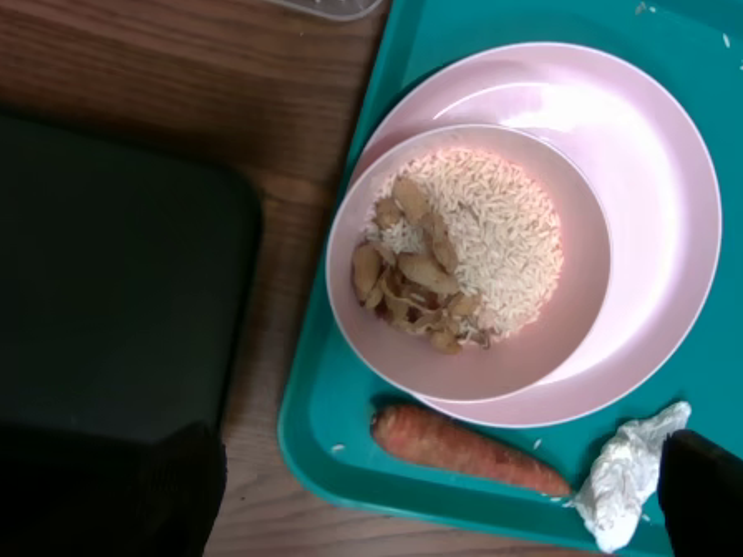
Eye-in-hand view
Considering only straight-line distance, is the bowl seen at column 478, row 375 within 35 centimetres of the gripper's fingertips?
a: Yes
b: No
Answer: a
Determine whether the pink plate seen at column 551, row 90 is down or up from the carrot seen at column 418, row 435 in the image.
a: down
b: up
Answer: b
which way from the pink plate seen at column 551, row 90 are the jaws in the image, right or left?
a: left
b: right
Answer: a
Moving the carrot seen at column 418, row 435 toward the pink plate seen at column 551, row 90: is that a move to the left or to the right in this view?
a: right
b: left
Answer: a
